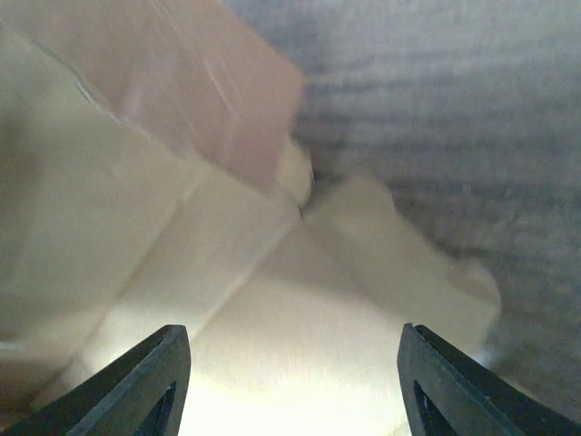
How far away from the viewer does the spot at <557, 89> sit, in inches? Leave out the unit.
4.4
How far away from the viewer does the spot at <460, 286> sit, in inches? Leave out the unit.
5.0
How far away from the viewer does the spot at <378, 155> sit, in inches? Leave out the unit.
5.6
How far away from the viewer does the spot at <526, 79> sit, in inches? Leave out the unit.
4.6
How far away from the viewer does the spot at <374, 306> sit, in inches? Leave out the unit.
5.7
